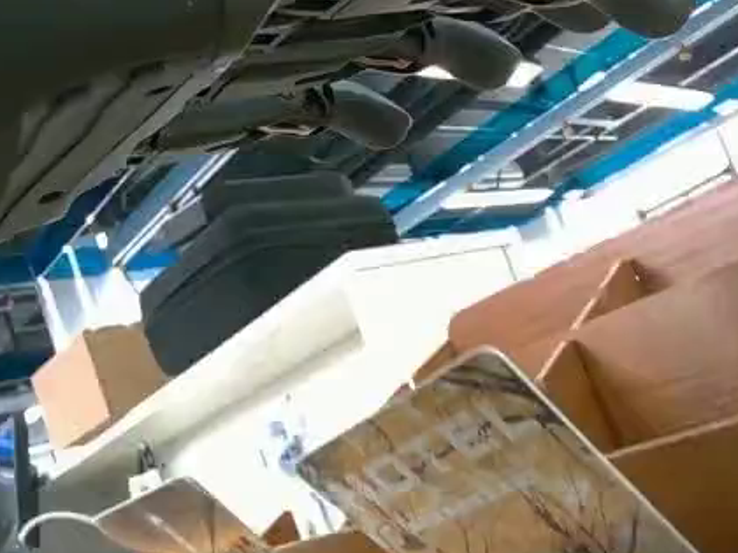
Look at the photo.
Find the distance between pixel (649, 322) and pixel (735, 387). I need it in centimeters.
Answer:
3.0 cm
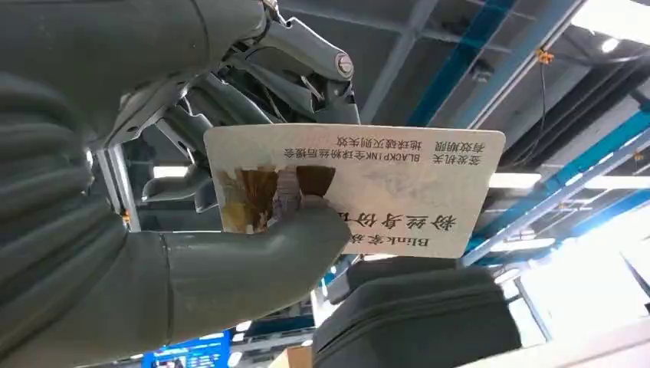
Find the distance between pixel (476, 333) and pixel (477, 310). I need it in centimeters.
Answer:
2.5 cm
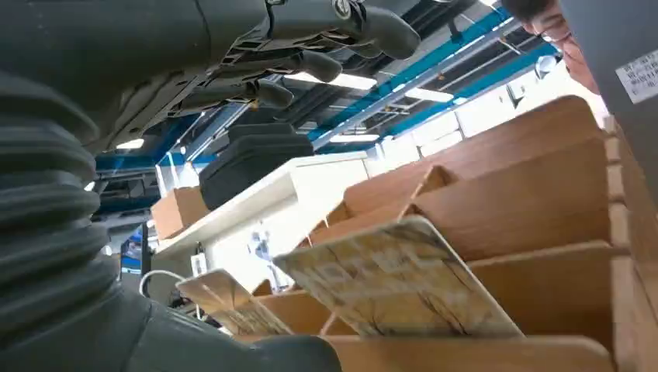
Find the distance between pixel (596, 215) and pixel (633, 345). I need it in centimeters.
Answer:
10.4 cm
